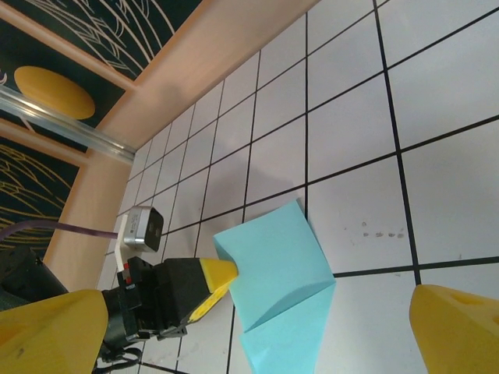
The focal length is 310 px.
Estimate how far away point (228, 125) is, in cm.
51.7
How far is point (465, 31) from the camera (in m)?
0.26
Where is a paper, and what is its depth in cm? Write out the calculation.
Location: (283, 288)
Endpoints: (235, 305), (333, 278)
Size in the image = sqrt((333 - 235)**2 + (305 - 278)**2) = 102 px
True size ~ 9.8 cm
Distance = focal length * true size / size in the image = 310 * 9.8 / 102 = 29.8 cm
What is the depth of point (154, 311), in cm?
27.4
